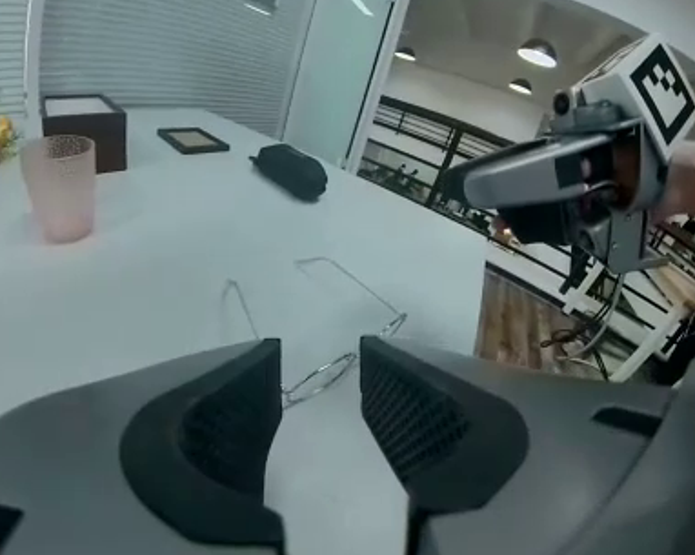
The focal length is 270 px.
Euclidean the surface at (435,80)–the surface at (490,8) (inches) = 53.9
the surface at (270,113) camera range (inches) = 44.8
closer one (the surface at (222,97), the surface at (113,363)) = surface at (113,363)
Distance (the surface at (270,113), the surface at (271,393)) (inches) = 54.1
the surface at (435,80) camera depth (inches) = 137.7
d(the surface at (222,97), the surface at (113,363)) (inches) = 42.7
depth at the surface at (271,393) (inches) = 3.8
